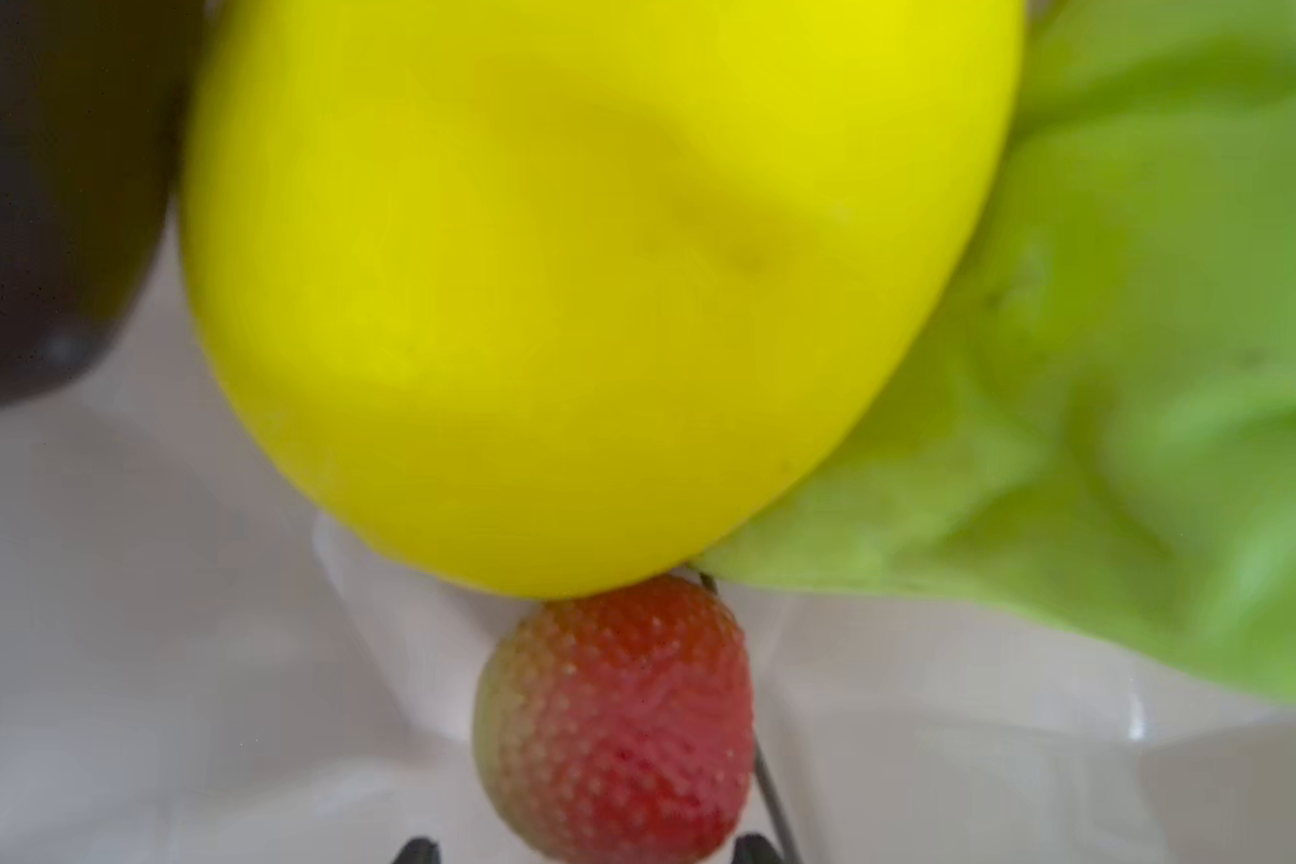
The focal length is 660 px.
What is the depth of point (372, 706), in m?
0.11
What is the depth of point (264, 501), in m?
0.10
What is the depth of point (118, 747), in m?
0.09
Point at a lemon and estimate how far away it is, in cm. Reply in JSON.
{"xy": [584, 192], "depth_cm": 4.2}
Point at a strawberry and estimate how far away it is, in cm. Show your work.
Position in the image: (616, 746)
Edges: (474, 740), (753, 718)
Size in pixels = √((753 - 474)² + (740 - 718)²) = 280 px
Actual size ≈ 3.6 cm
Depth = focal length · actual size / size in pixels = 660 · 3.6 / 280 = 8.5 cm
